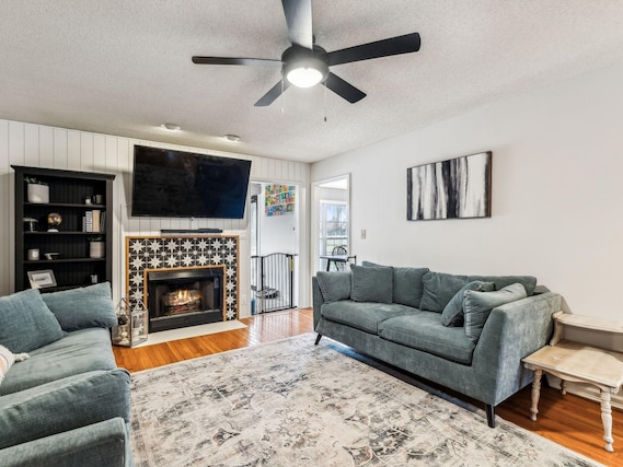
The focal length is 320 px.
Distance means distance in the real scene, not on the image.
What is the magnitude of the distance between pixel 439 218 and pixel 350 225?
140 centimetres

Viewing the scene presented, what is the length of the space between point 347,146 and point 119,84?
9.06 ft

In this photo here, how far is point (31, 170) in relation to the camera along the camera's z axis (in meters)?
3.03

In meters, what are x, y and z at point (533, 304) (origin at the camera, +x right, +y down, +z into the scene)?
(1.55, 0.50, 2.34)

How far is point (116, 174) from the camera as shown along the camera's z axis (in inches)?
150

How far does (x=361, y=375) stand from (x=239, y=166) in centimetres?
295

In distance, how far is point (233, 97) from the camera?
9.12 feet

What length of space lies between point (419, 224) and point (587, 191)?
1486 mm

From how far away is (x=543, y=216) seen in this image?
9.11 ft

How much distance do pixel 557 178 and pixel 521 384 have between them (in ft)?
5.35

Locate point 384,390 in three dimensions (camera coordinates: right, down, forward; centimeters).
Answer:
(57, 125, 258)

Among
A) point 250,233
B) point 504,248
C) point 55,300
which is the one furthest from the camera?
point 250,233

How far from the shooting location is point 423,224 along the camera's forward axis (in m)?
3.71

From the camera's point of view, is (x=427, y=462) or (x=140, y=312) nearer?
(x=427, y=462)

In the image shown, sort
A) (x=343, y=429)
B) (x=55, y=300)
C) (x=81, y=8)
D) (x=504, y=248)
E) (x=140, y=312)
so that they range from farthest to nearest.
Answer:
1. (x=140, y=312)
2. (x=504, y=248)
3. (x=55, y=300)
4. (x=343, y=429)
5. (x=81, y=8)

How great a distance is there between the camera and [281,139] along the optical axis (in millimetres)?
3991

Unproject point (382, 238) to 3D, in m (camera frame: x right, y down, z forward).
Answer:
(0.91, 0.07, 4.20)

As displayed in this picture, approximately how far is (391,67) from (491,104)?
4.37 ft

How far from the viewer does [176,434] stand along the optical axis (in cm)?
197

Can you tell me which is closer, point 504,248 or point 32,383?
point 32,383

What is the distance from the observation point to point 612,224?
2.45 metres

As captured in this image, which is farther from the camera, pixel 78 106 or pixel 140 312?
pixel 140 312

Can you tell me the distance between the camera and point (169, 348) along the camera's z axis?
3.47 m
